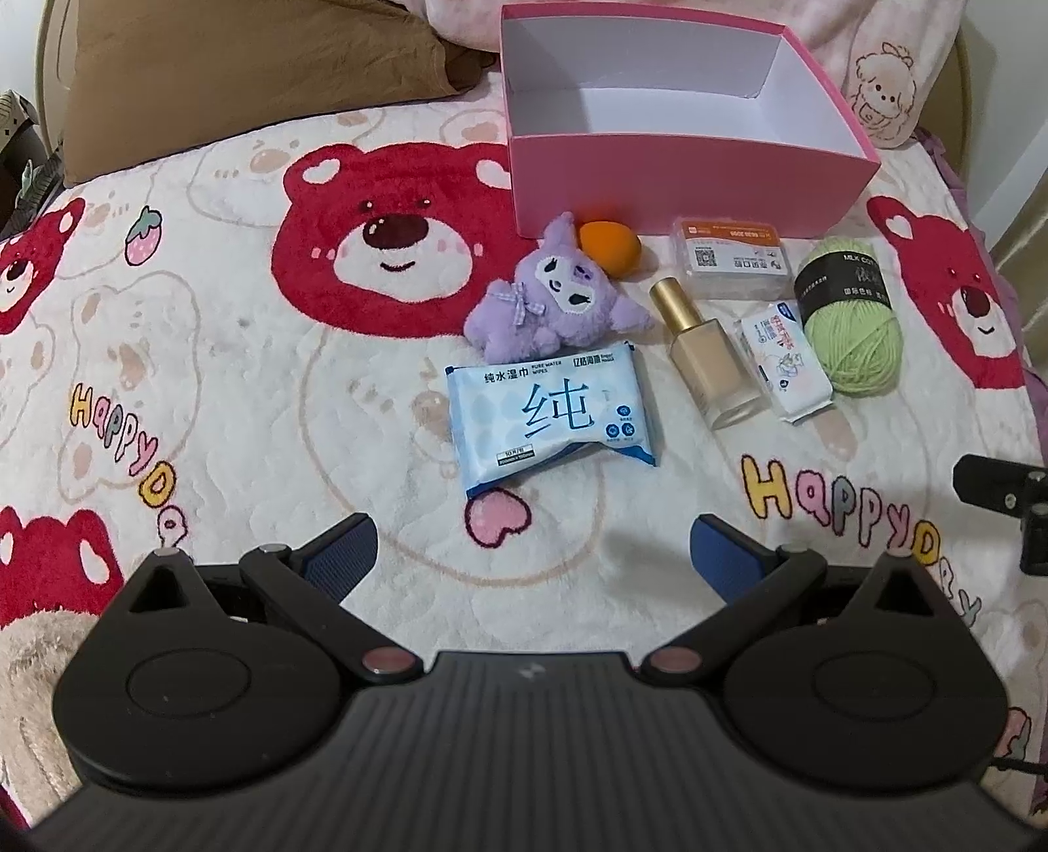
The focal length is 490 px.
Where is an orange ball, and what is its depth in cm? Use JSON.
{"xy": [608, 246], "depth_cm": 33.5}
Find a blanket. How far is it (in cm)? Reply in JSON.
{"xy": [217, 366], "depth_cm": 32.6}
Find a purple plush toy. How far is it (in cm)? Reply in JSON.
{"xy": [557, 295], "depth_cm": 31.1}
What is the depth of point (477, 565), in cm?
27.7
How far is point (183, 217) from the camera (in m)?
0.384
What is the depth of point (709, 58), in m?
0.379
